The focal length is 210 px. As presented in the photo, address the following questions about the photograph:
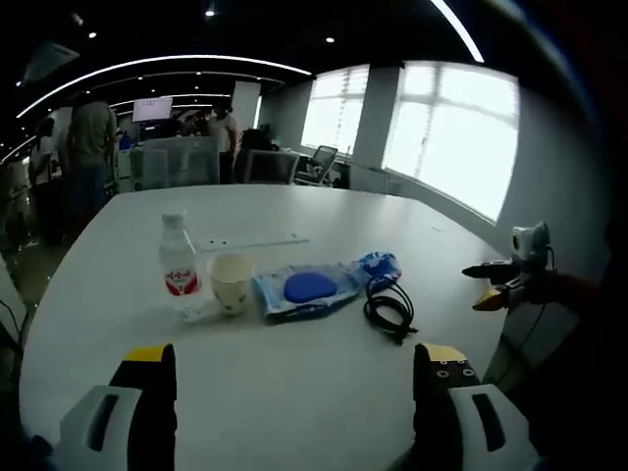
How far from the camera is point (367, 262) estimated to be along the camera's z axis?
464mm

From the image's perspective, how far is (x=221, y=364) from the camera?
9.61 inches

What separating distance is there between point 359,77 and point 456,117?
217.5 cm

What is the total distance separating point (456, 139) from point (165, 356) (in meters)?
2.893

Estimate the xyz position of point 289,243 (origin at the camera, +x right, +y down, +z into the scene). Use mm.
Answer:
(-36, -17, 561)

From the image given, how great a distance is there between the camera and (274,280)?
1.308 feet

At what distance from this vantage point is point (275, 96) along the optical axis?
5.358 metres

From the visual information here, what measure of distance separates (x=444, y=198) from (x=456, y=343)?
2.332 m

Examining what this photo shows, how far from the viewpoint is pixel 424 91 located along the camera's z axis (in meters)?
1.897

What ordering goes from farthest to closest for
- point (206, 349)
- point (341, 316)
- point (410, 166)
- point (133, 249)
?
point (410, 166), point (133, 249), point (341, 316), point (206, 349)

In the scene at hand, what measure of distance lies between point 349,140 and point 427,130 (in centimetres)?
161.9

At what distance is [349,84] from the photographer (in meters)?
3.064

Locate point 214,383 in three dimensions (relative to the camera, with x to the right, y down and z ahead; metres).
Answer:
(-0.118, 0.176, 0.217)

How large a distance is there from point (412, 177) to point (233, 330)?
2.942 metres

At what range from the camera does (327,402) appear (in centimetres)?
21.9

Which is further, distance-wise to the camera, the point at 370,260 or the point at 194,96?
the point at 194,96

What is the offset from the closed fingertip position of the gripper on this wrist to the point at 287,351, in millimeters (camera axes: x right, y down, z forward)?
(-20, 101, 161)

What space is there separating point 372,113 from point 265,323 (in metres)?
3.645

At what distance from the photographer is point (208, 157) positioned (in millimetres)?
1041

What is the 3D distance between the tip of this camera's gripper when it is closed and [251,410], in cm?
17.5

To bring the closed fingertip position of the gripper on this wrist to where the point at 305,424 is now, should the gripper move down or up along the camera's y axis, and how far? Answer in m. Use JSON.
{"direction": "down", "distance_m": 0.163}

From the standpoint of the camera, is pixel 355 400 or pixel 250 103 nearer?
pixel 355 400

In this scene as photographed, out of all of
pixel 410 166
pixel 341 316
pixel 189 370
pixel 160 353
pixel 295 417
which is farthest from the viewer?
pixel 410 166

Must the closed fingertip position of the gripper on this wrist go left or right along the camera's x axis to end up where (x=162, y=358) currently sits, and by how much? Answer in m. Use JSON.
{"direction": "left", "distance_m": 0.066}

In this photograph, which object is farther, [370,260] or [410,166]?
[410,166]

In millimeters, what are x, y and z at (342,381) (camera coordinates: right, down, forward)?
(57, 187, 251)

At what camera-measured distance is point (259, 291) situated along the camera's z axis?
1.265 feet
